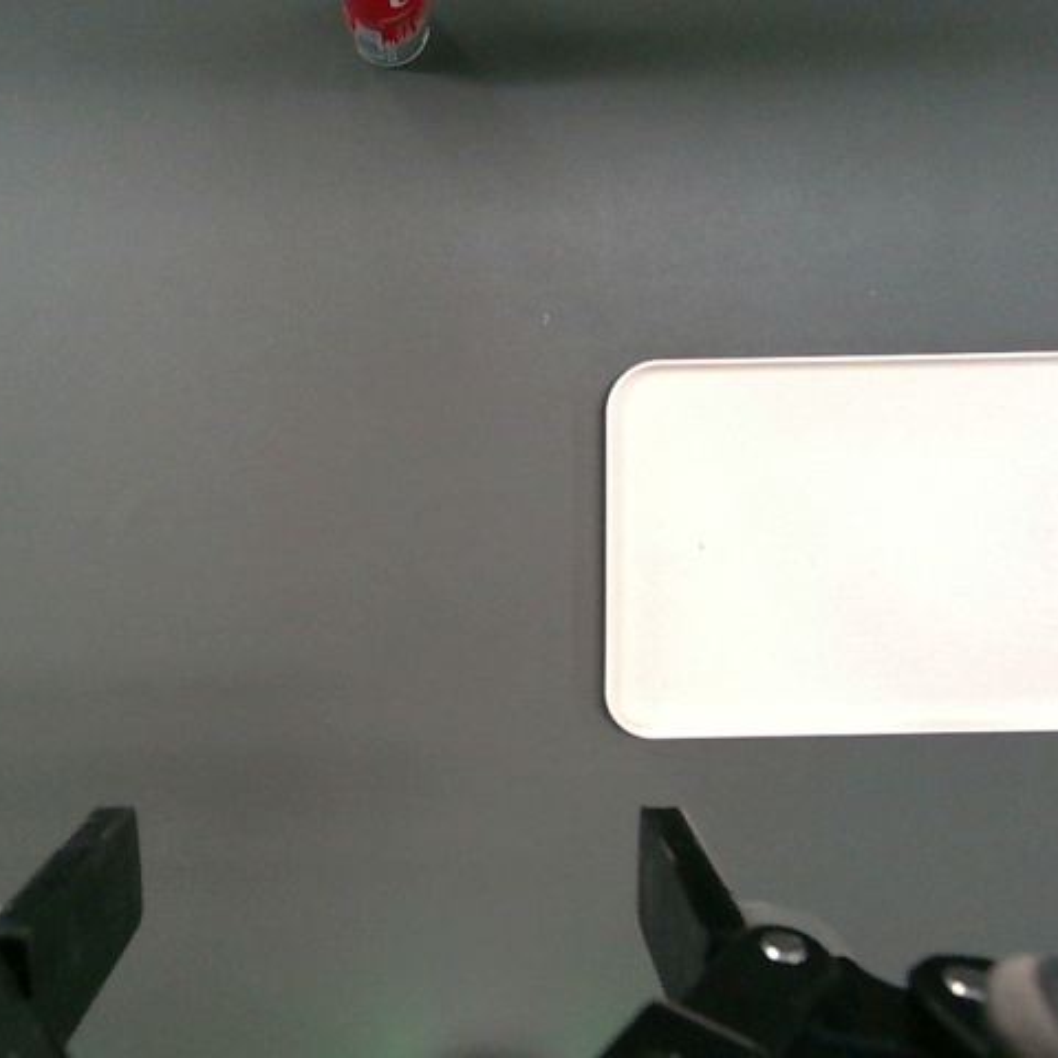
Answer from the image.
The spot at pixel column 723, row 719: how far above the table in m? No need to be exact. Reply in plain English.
It's 0.00 m up.
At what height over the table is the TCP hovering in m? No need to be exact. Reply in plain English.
The tips are 0.44 m up.
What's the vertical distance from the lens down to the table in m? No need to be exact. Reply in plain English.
It's 0.58 m up.
